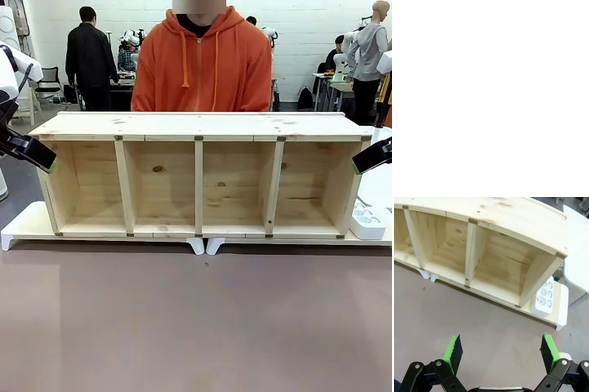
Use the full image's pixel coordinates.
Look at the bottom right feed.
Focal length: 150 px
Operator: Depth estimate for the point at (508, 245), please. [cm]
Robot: 51.8
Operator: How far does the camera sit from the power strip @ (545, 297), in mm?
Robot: 514
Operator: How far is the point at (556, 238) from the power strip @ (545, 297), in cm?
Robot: 27.4
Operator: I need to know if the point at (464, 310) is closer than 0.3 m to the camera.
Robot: No
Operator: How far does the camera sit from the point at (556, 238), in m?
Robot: 0.282
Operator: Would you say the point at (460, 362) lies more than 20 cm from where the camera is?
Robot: Yes
